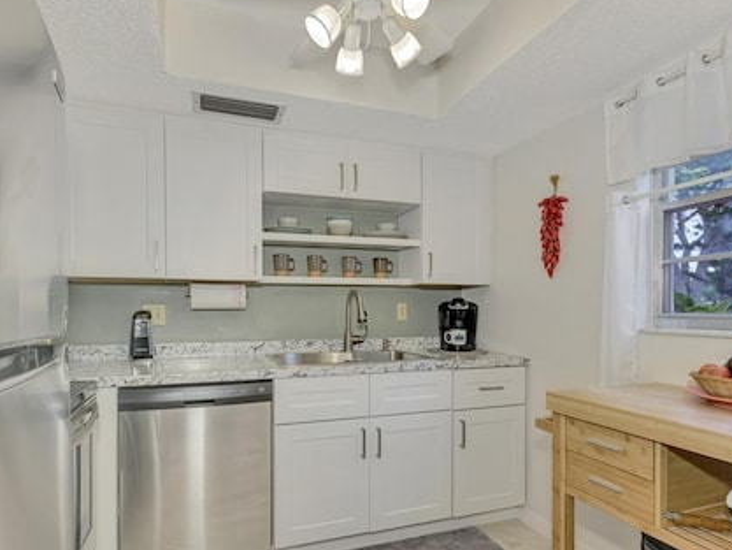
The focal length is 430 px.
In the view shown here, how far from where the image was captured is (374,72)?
7.51 ft

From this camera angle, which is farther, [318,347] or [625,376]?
[318,347]

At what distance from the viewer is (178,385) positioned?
5.97 ft

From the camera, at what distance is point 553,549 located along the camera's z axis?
1.60 meters

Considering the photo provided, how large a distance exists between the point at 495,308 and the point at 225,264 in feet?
5.62

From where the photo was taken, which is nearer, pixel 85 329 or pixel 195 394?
pixel 195 394

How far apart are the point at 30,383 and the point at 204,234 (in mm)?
1791

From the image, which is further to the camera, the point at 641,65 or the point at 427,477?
the point at 427,477

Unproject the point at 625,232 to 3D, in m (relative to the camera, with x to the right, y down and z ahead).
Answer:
(1.12, -0.17, 2.00)

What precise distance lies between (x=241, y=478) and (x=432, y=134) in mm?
2109

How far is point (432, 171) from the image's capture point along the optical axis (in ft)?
9.26

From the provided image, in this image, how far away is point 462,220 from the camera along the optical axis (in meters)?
2.88

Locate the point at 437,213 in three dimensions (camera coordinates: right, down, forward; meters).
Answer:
(0.44, -0.38, 2.82)

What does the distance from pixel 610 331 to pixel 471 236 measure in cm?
111

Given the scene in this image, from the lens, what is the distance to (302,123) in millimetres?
2410

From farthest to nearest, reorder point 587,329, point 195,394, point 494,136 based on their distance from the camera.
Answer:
1. point 494,136
2. point 587,329
3. point 195,394

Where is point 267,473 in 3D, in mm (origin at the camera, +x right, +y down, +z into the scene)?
(-471, 939, 1957)

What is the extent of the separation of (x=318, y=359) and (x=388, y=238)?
88 centimetres

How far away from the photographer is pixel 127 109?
2136 mm

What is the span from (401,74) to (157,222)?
4.83 feet

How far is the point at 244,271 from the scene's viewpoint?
2331 mm

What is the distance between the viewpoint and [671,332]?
6.03ft

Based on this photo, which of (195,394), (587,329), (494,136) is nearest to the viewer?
(195,394)
